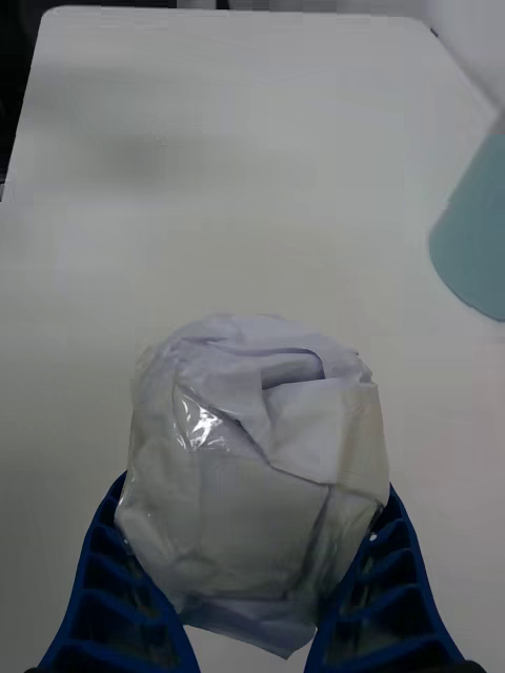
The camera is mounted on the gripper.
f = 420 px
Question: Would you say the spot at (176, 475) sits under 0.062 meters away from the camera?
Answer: no

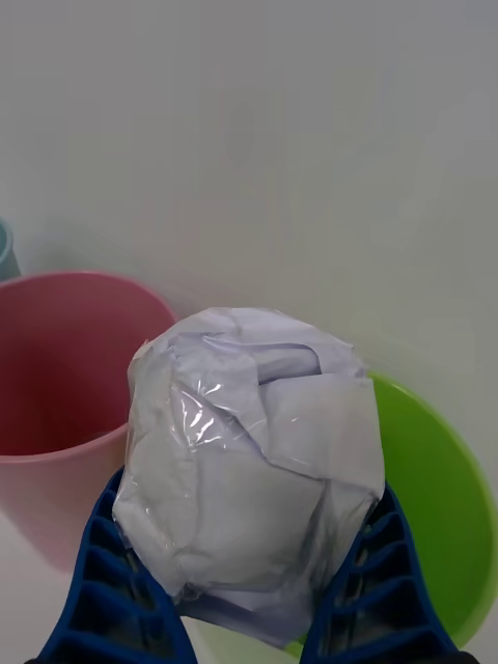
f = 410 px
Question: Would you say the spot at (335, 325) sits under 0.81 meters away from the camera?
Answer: yes

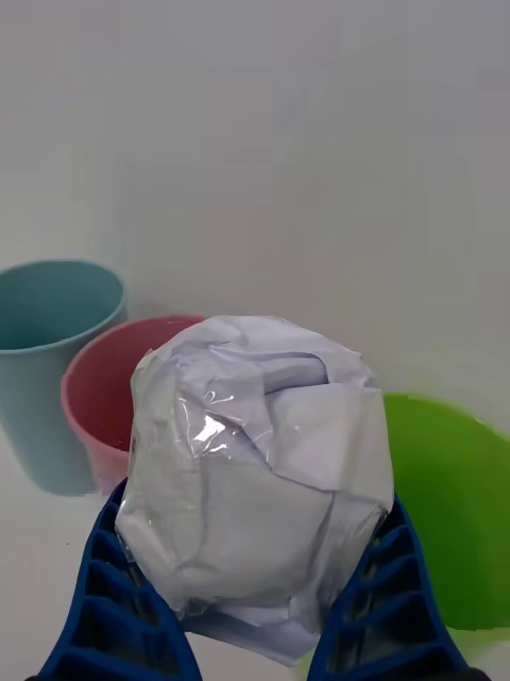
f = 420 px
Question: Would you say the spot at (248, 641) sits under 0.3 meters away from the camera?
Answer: yes

